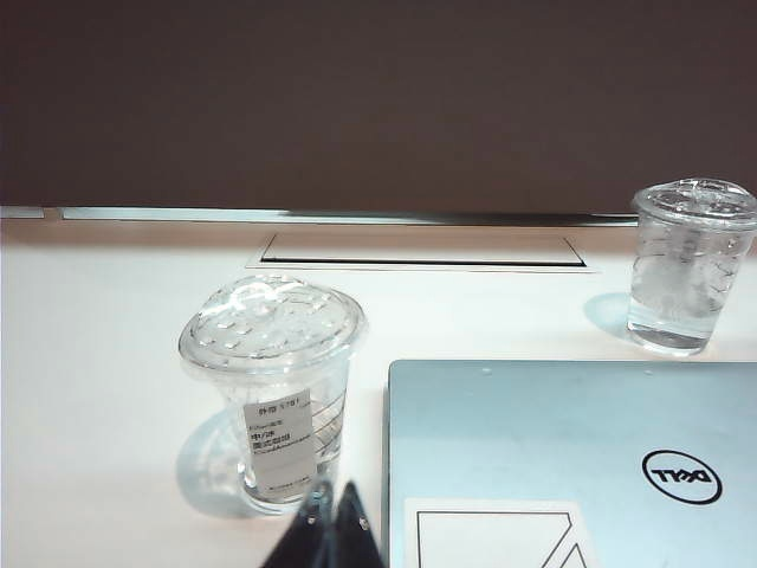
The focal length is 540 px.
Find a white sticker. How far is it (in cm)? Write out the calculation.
Position in the image: (279, 425)
Opposite edges: (249, 450), (312, 440)
Apparent size = √((312 − 249)² + (450 − 440)²) = 64 px
Physical size ≈ 3.2 cm
Depth = focal length × physical size ÷ apparent size = 540 × 3.2 ÷ 64 = 27.0 cm
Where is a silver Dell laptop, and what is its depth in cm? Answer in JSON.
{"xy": [640, 449], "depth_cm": 32.4}
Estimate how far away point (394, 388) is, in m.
0.37
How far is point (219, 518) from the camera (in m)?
0.30
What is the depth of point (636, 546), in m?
0.26
